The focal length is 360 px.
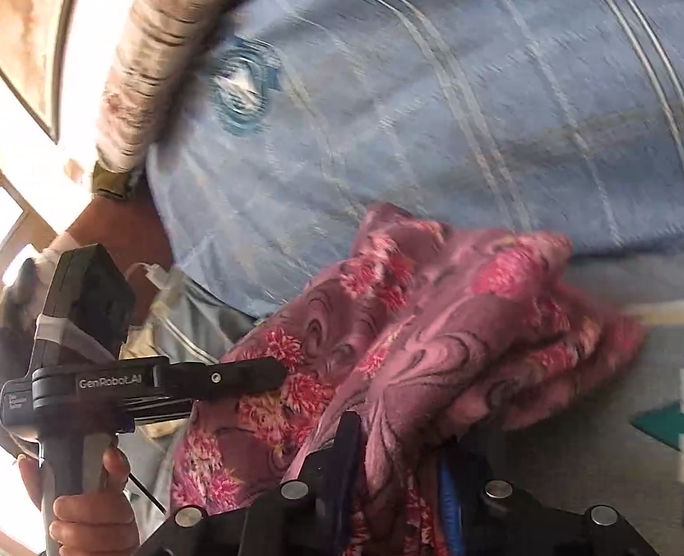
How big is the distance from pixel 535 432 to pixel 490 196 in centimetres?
18.7

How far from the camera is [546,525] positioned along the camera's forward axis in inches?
2.03

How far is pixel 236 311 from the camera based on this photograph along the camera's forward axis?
26.26 inches

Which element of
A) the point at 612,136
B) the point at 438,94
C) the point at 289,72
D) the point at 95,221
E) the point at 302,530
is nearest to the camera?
the point at 302,530

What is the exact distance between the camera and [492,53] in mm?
204

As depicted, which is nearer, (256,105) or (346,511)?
(346,511)

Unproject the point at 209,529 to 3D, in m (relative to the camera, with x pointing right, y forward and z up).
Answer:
(-0.034, 0.064, -0.057)

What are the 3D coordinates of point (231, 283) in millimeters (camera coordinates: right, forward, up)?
(-200, 621, -6)

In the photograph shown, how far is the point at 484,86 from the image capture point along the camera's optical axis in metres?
0.223

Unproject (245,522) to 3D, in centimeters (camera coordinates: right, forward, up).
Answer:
(-2.4, 6.4, -5.3)

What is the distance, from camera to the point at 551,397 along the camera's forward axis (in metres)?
0.112

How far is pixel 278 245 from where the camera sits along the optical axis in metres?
0.493

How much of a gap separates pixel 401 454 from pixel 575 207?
22.5 cm

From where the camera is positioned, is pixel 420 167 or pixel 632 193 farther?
pixel 420 167

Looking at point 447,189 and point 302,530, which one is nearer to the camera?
point 302,530

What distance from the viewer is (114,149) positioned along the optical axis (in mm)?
509

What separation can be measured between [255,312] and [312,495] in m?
0.565

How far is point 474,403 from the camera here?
0.097 meters

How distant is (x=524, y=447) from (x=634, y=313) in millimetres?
107

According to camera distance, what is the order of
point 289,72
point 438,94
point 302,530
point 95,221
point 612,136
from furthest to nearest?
point 95,221 → point 289,72 → point 438,94 → point 612,136 → point 302,530

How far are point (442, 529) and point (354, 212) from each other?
1.098 ft

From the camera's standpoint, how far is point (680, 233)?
15.9cm

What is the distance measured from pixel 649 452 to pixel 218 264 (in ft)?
2.100
